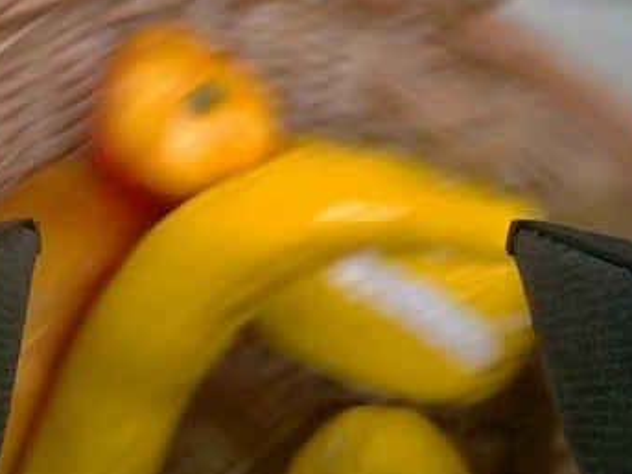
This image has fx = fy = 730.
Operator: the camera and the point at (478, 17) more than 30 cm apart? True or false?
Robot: false
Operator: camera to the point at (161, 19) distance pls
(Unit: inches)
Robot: 8.1 in
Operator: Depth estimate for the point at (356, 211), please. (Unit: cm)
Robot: 17.2 cm
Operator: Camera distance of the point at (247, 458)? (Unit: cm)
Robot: 20.2 cm
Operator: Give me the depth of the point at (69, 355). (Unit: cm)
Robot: 16.8 cm
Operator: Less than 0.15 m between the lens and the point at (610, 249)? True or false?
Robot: true
